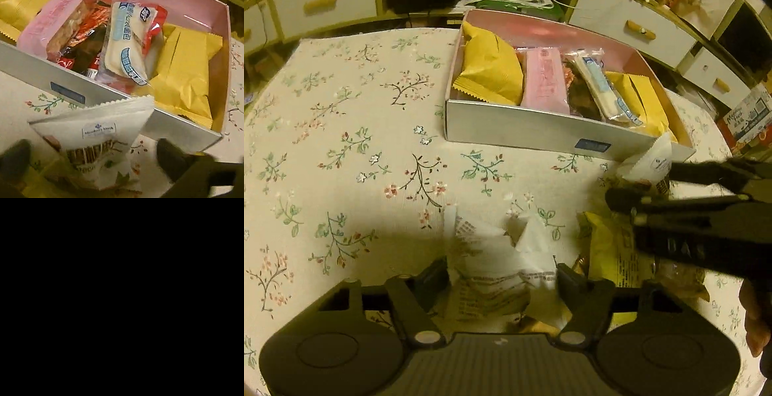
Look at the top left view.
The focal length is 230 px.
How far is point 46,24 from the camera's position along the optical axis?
18.7 centimetres

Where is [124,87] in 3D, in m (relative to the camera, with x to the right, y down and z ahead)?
(0.002, -0.009, 0.192)

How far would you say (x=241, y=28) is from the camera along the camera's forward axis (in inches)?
32.23

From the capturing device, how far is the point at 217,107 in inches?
7.59

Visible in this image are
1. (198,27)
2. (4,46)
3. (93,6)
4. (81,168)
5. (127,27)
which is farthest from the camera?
(198,27)

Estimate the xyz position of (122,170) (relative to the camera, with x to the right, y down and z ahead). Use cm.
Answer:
(0.1, 4.4, 14.0)

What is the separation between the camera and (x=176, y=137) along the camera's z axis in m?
0.19

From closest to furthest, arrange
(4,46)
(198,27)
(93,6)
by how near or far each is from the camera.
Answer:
(4,46) < (93,6) < (198,27)

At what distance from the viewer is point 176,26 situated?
0.23 meters

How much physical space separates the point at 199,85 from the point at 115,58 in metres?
0.08

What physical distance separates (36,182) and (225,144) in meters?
0.18

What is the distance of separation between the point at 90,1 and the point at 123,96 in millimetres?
112

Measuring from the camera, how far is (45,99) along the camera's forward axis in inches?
7.92

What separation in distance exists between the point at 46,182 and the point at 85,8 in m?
0.16

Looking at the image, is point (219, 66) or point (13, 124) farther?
point (219, 66)

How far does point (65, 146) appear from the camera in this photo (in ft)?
0.40

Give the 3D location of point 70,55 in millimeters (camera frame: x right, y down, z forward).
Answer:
(-45, -39, 204)

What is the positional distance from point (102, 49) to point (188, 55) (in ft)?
0.26

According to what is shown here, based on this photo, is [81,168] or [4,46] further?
[4,46]

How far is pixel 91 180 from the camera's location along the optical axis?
0.13m

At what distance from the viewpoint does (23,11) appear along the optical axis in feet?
0.65

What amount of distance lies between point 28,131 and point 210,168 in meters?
0.15

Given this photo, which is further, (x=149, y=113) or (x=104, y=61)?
(x=104, y=61)
